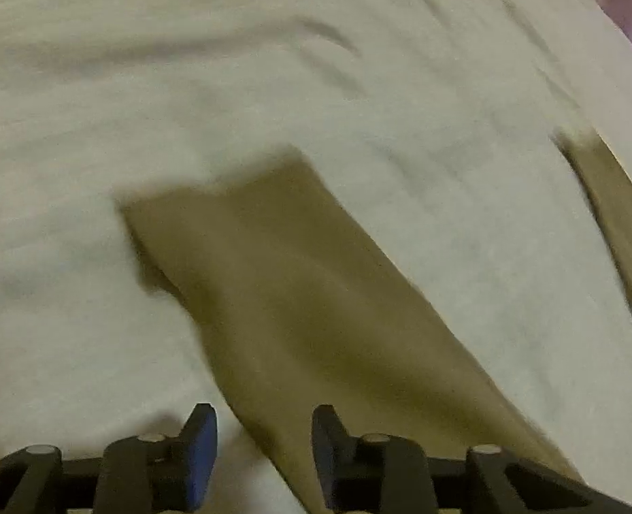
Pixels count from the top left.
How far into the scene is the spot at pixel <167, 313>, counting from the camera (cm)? Approximately 18.4cm.
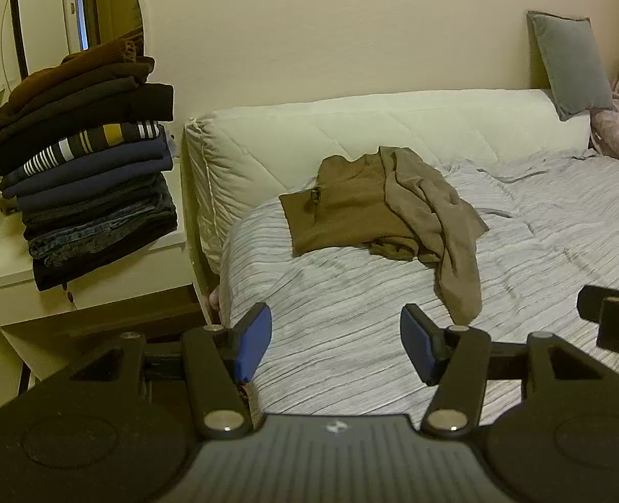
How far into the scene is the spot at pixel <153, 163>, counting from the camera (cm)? Approximately 66.0cm.
